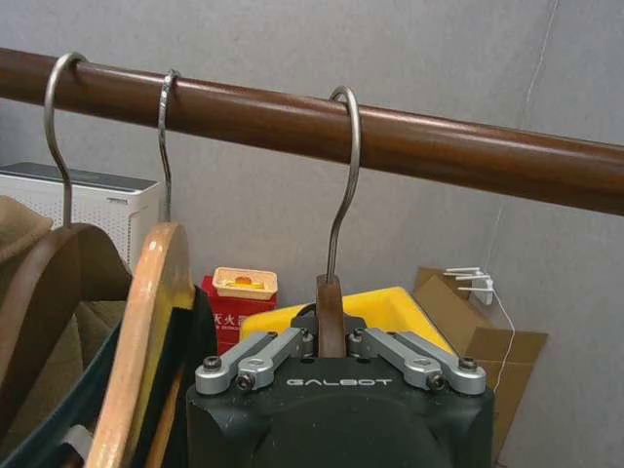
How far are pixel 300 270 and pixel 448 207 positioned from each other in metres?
0.48

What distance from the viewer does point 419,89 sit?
1.03m

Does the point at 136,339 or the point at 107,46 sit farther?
the point at 107,46

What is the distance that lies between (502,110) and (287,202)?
654 mm

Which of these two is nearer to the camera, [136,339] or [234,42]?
[136,339]

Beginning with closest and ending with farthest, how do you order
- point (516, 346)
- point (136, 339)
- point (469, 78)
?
point (136, 339) < point (516, 346) < point (469, 78)

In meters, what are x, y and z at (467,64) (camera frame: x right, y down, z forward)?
(0.430, -0.463, 1.021)

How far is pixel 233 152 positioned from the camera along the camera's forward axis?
108.2 cm

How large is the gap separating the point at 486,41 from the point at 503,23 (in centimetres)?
5.9

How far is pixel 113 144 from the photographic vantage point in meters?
1.07

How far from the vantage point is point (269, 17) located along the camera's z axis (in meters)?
0.98

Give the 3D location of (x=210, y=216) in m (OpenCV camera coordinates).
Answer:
(-0.288, -0.056, 1.116)

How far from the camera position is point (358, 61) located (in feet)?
3.32

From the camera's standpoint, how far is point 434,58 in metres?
1.01

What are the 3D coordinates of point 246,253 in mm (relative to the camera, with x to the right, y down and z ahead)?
(-187, 51, 1149)

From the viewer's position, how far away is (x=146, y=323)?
148mm

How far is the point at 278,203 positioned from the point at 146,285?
3.152 ft

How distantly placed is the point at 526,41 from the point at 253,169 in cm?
80.7

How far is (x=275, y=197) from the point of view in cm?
110.2

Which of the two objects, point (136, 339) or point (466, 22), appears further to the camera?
point (466, 22)

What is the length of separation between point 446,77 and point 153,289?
3.529 ft

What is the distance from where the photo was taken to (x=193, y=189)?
108.9 cm

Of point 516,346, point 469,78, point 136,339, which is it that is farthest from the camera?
point 469,78
